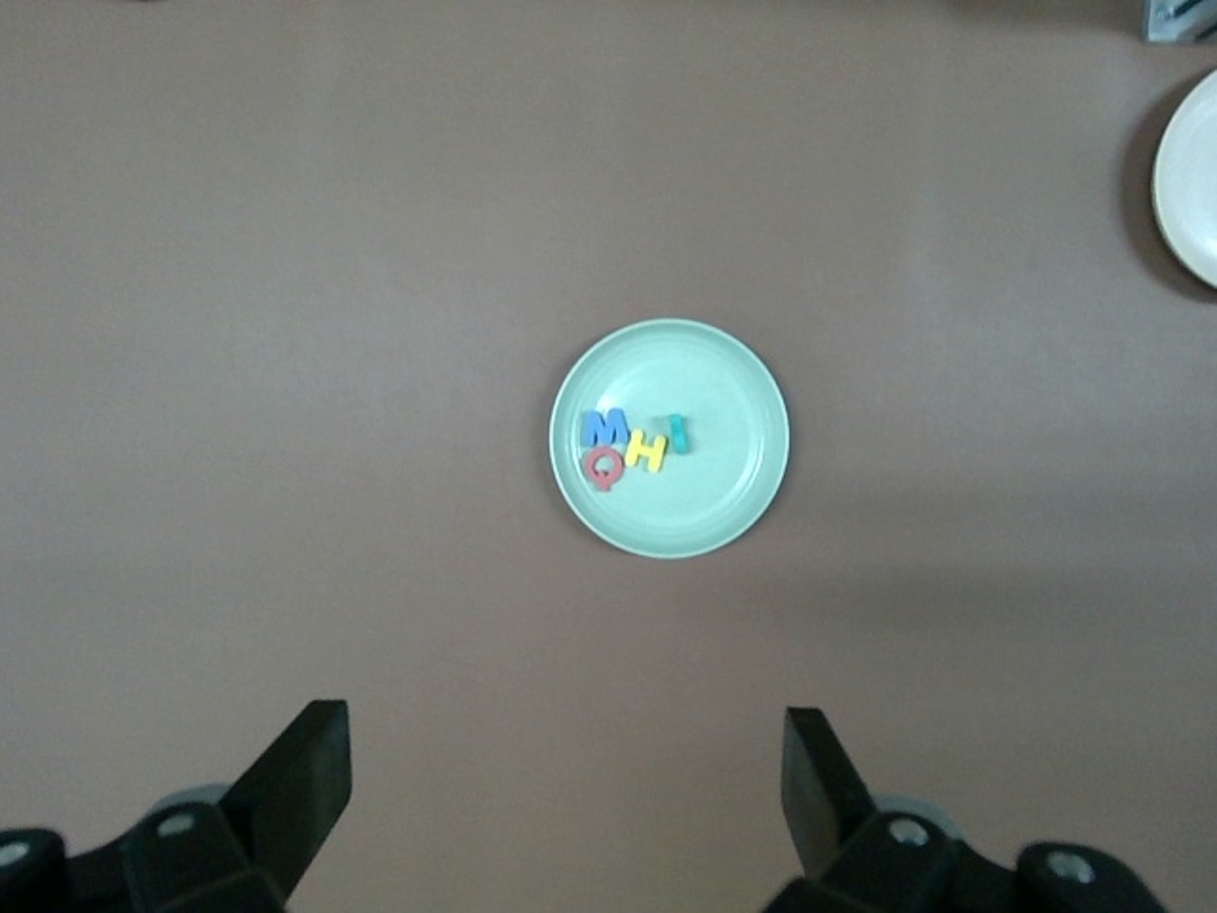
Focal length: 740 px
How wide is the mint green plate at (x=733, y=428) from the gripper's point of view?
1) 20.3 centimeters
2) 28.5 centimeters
1
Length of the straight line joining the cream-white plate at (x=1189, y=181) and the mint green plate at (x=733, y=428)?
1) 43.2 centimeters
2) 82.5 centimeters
1
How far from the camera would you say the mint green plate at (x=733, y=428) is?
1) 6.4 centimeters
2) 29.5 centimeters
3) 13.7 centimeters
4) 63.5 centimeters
4
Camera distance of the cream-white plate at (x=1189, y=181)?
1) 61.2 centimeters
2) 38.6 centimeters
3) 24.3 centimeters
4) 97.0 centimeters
1
